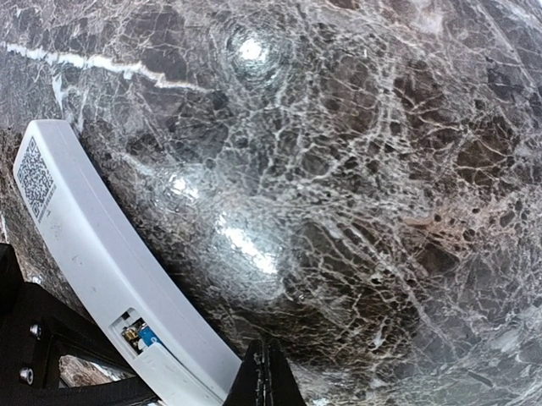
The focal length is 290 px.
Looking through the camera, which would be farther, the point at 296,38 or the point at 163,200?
the point at 163,200

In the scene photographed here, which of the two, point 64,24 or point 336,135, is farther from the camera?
point 64,24

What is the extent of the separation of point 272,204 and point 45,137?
0.093 m

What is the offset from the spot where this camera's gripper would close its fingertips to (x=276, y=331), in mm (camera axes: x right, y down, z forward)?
(4, -7, 2)

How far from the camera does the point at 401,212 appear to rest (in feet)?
0.250

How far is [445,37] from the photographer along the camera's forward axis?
2.45 inches

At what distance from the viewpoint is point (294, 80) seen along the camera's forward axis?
0.078 m

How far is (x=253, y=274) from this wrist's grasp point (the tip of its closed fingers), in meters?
0.029

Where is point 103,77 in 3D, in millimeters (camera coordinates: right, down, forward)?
(-65, -52, 99)

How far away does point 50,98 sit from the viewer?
0.369 feet

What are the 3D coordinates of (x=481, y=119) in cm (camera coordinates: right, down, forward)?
(6.2, -2.4, 6.4)

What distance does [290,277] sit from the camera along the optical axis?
9.0 centimetres

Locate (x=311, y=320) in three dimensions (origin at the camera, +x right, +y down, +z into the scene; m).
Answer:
(0.016, 0.039, 0.091)

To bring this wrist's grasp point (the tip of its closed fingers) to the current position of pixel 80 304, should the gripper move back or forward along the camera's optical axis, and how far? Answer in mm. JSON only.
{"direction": "forward", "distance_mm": 39}

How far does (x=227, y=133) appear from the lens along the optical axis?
8.8cm

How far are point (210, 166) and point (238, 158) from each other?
1.0 centimetres

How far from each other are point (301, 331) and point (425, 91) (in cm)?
8.6

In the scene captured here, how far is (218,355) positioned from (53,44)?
0.542 ft

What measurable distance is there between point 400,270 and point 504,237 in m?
0.036

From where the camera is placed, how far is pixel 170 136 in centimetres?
9.4

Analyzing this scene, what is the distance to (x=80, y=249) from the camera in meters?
0.090

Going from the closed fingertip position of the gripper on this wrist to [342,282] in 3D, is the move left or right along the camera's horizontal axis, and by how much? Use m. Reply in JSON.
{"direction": "right", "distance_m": 0.024}

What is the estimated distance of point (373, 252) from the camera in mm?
81

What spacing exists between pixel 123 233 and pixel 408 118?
10.1 centimetres

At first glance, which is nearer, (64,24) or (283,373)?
(283,373)
